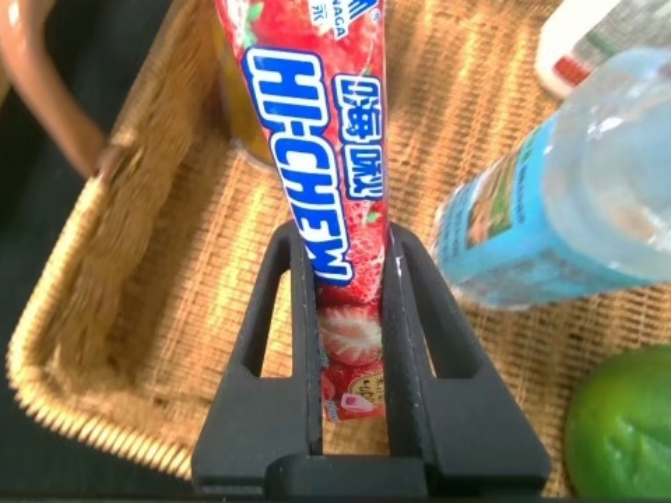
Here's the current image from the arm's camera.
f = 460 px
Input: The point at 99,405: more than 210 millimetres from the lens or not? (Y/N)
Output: N
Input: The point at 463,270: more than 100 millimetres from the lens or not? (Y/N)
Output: Y
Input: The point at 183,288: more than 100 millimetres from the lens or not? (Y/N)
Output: Y
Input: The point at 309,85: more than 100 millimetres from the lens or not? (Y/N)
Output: N
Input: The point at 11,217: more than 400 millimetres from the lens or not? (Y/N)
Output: N
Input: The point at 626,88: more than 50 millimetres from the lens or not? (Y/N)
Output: Y
